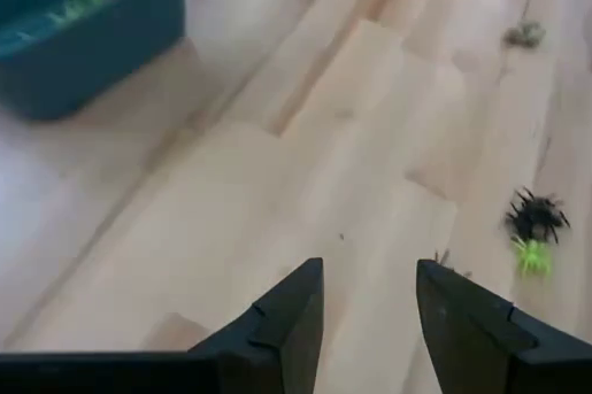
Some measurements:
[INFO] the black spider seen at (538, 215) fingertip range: 19.5 cm.
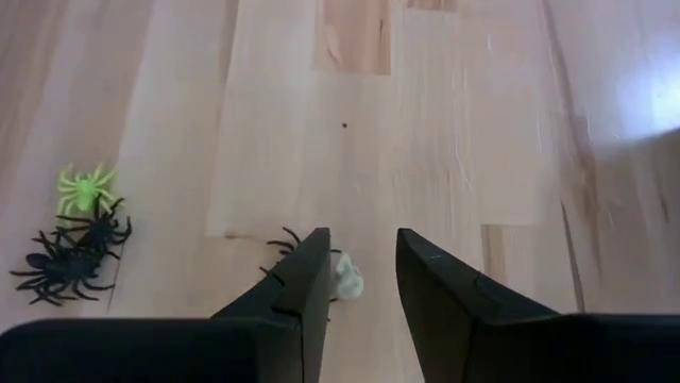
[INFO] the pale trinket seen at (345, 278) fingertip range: 5.1 cm.
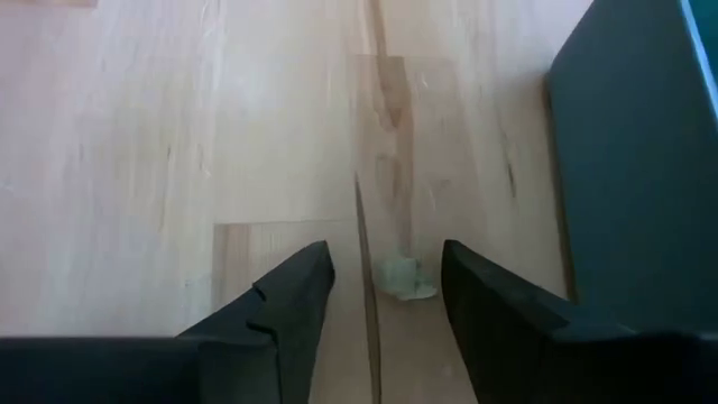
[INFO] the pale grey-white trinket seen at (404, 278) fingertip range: 0.7 cm.
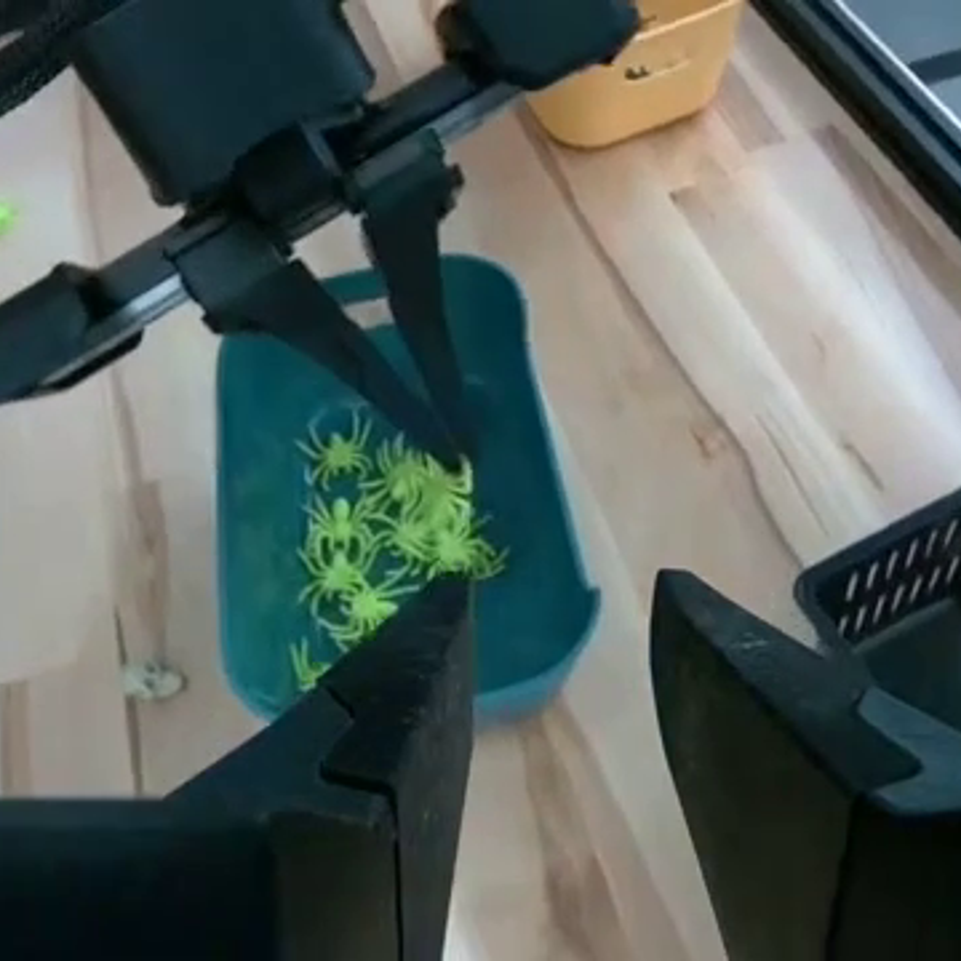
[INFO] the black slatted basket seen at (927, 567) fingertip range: 18.7 cm.
